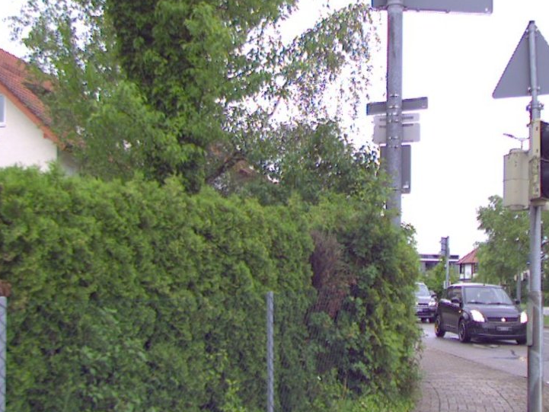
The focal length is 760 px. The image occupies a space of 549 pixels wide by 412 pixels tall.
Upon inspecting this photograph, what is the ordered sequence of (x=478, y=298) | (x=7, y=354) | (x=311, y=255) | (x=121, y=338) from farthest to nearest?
(x=478, y=298) → (x=311, y=255) → (x=121, y=338) → (x=7, y=354)

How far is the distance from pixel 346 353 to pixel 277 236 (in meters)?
1.56

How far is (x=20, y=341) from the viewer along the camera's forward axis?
423 cm

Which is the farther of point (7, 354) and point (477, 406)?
point (477, 406)

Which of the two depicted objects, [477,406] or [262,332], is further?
[477,406]

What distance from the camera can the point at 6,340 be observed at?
4182mm

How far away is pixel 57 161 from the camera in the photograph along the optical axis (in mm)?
4798

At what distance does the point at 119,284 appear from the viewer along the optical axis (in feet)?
15.9

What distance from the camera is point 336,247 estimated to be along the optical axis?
6.99 metres

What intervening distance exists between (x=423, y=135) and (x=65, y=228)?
804 centimetres

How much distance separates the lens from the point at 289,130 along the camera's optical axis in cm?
1516

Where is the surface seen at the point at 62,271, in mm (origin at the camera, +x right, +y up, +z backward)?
(-1243, -372, -4450)

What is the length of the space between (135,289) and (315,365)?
2.42 m

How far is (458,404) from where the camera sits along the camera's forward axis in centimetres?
809

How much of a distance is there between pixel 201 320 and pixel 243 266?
584 millimetres

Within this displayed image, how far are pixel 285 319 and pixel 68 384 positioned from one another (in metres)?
2.33

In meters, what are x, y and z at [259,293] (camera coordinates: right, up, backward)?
(-0.12, -0.65, -5.81)

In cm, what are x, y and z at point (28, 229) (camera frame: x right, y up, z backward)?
(-138, -13, -427)

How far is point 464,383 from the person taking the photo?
9836mm

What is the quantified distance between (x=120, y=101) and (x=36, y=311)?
2.66 metres

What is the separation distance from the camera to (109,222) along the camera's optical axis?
4.89 meters

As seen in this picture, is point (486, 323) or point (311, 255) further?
point (486, 323)

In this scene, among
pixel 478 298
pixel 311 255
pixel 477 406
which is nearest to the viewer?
pixel 311 255
